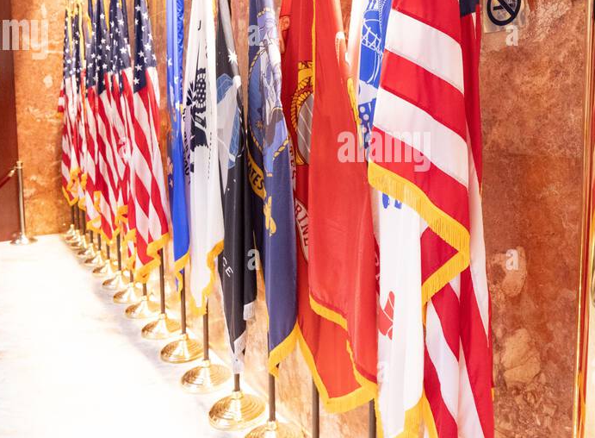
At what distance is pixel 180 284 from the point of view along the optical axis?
11.5 feet

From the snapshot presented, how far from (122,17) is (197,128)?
1903 mm

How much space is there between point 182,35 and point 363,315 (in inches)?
80.9

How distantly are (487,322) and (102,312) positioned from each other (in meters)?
3.61

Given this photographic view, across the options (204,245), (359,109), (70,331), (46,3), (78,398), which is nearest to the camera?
(359,109)

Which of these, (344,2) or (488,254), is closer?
(488,254)

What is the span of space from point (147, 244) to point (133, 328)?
85 centimetres

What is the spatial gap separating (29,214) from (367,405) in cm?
623

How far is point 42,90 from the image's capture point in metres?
7.24

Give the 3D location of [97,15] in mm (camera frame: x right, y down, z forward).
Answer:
(-1486, -1556, 4599)

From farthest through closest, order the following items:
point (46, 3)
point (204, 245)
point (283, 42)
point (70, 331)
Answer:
1. point (46, 3)
2. point (70, 331)
3. point (204, 245)
4. point (283, 42)

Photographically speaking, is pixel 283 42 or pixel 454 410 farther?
pixel 283 42

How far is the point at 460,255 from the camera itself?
4.24 feet

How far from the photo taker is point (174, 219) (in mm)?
3106

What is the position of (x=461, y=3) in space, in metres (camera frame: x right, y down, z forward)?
(0.39, -0.51, 1.32)

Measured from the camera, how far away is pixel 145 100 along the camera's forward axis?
3485 mm

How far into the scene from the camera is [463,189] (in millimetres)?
1292

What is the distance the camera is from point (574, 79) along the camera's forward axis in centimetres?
126

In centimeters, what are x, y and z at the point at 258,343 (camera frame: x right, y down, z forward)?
(-18, 62, 302)

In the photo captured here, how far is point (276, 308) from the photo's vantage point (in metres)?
2.01

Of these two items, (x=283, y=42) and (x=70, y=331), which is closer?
(x=283, y=42)

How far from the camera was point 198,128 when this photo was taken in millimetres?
2535

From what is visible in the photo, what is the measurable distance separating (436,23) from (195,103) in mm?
1472
